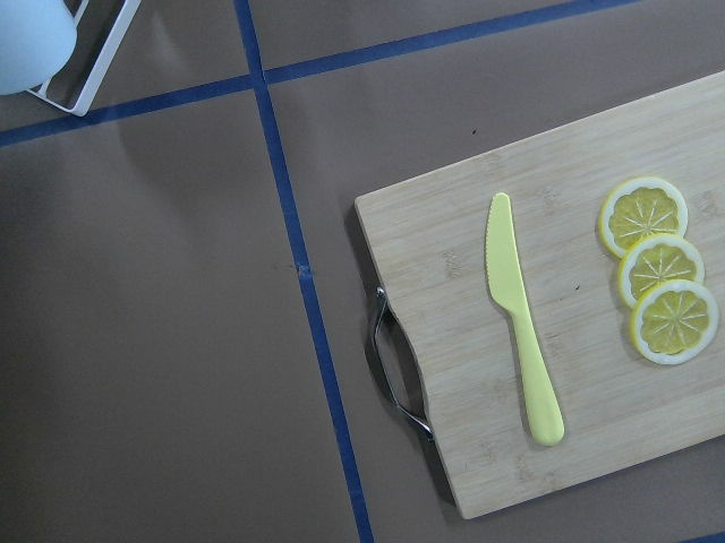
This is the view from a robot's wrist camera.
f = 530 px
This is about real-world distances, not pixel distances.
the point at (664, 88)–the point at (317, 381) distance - 13 inches
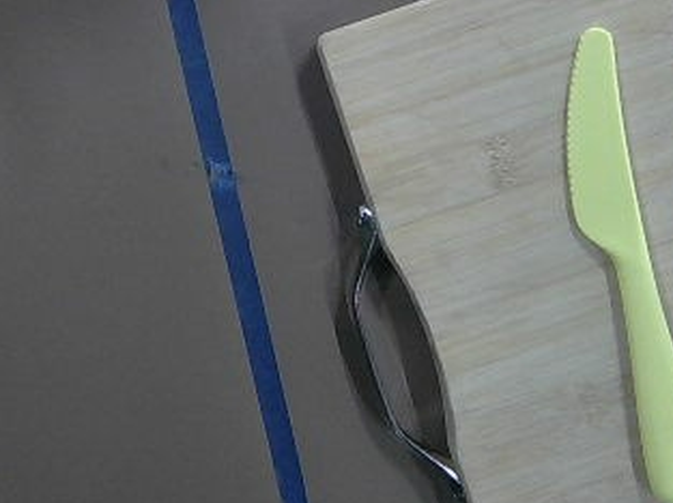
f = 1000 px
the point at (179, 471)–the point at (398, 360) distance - 4 inches
